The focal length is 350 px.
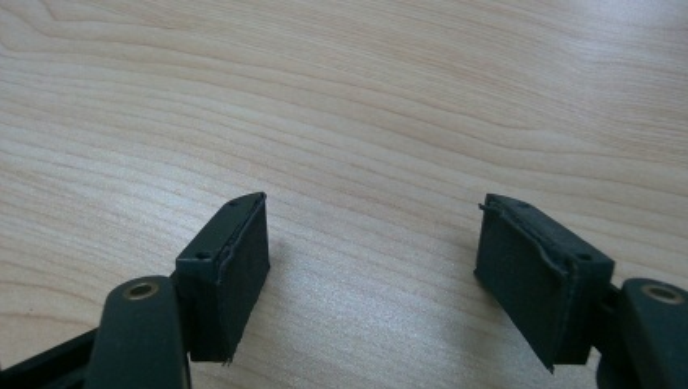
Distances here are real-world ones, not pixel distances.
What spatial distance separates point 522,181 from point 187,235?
11.2 centimetres

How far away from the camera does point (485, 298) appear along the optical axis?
0.333 feet

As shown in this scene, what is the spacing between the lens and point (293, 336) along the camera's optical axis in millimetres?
96

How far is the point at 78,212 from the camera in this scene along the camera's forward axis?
0.377 ft

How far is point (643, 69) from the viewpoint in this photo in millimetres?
149

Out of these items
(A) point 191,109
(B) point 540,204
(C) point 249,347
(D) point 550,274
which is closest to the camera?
(D) point 550,274

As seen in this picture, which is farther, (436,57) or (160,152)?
(436,57)

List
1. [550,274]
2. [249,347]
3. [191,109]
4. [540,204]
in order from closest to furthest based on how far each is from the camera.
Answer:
[550,274] → [249,347] → [540,204] → [191,109]

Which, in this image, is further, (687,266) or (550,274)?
(687,266)

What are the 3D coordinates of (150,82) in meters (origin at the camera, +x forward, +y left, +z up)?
(0.145, 0.080, 0.046)

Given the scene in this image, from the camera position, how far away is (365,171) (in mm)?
123

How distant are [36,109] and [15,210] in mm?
47

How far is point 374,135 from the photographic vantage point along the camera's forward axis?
13.1cm

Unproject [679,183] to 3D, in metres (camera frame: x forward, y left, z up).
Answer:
(0.121, -0.114, 0.004)

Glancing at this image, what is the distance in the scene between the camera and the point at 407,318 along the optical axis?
0.324 ft

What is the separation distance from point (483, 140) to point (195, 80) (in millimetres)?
117

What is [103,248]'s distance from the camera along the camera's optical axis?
109mm

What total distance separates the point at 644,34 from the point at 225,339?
209 mm

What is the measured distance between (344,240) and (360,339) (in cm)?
2.9

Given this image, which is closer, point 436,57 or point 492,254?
point 492,254

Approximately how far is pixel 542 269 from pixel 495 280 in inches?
0.99

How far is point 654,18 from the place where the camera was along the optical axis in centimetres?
16.5

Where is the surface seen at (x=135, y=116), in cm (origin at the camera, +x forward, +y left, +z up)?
(13.6, 8.1, 3.0)
